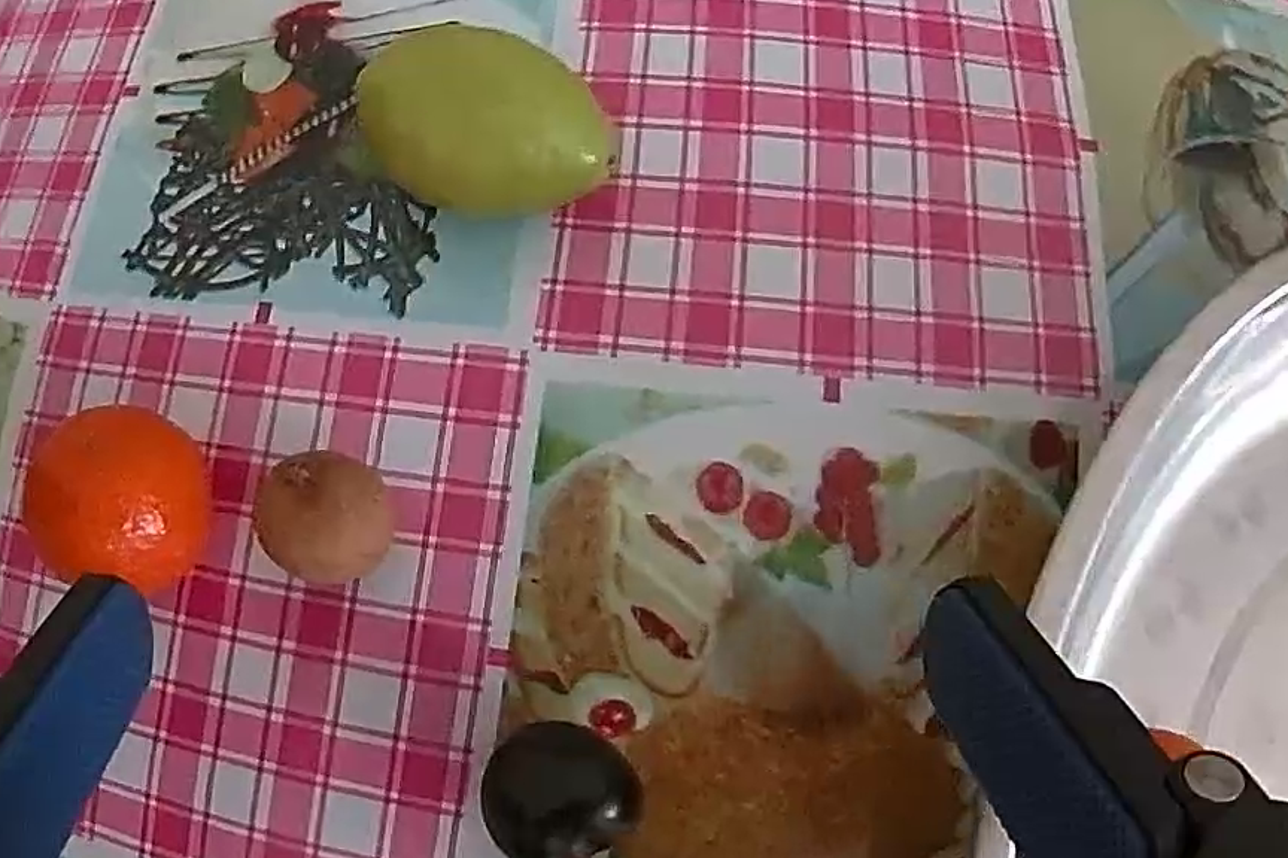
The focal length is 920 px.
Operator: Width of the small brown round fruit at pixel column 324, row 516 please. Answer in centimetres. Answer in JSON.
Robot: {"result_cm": 2.7}
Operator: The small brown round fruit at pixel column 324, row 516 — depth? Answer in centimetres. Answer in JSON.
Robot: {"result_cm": 16.1}
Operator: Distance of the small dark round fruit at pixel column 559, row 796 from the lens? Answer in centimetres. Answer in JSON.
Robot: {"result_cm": 14.1}
